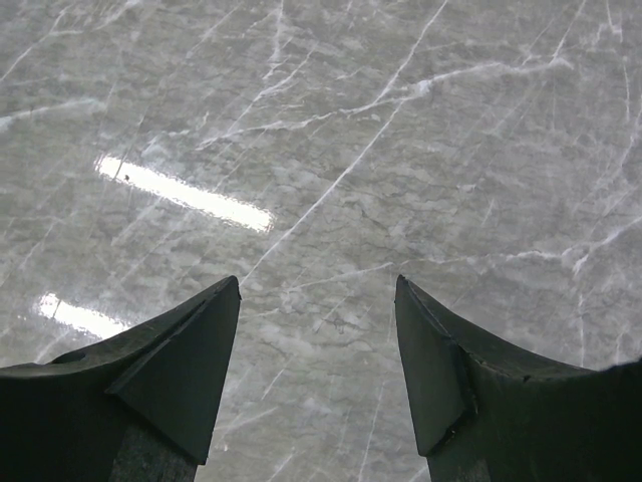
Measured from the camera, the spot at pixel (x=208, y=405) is 4.5 inches away.
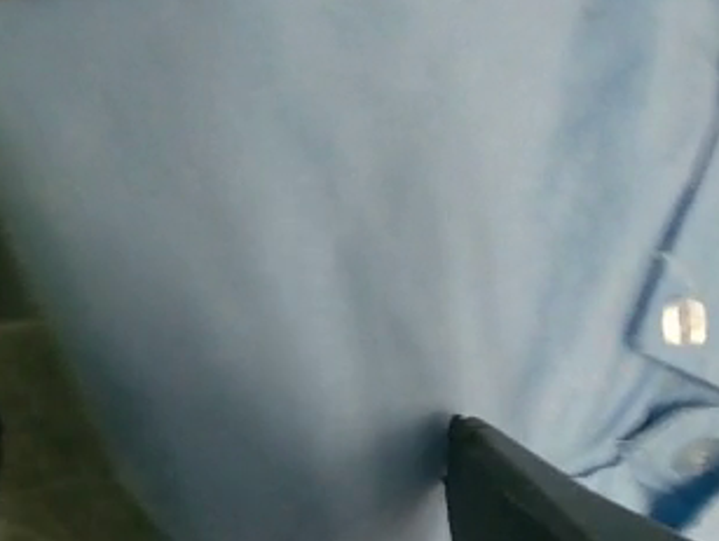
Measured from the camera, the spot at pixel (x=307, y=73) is 5.2 inches away.
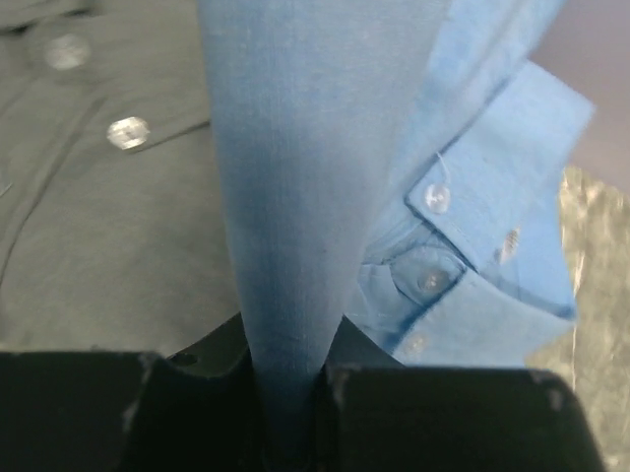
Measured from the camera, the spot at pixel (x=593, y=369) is 10.4 inches away.
